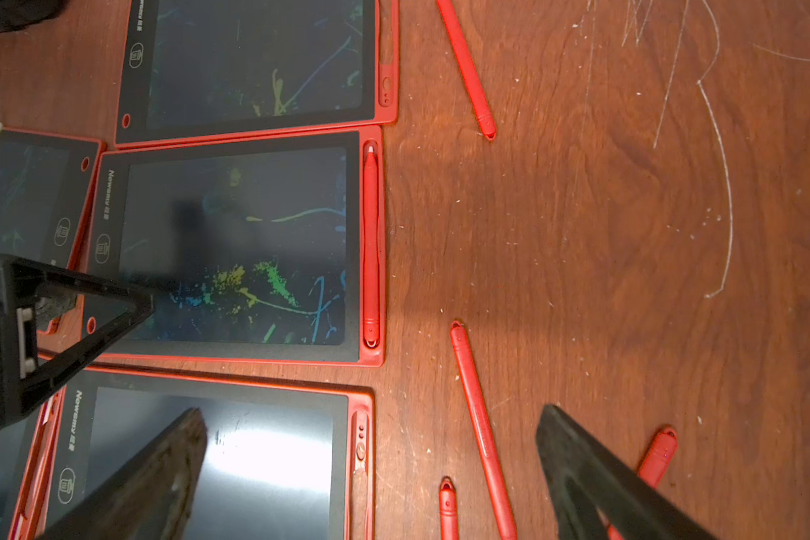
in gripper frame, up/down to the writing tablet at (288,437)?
Down: 3.9 inches.

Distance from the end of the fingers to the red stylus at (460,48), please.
Roughly 8.4 inches.

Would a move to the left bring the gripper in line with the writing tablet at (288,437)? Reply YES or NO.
YES.

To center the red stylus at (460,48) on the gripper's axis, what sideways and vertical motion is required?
Right: 2.1 inches, up: 3.7 inches.

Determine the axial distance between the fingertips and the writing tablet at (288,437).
Roughly 2.6 inches.

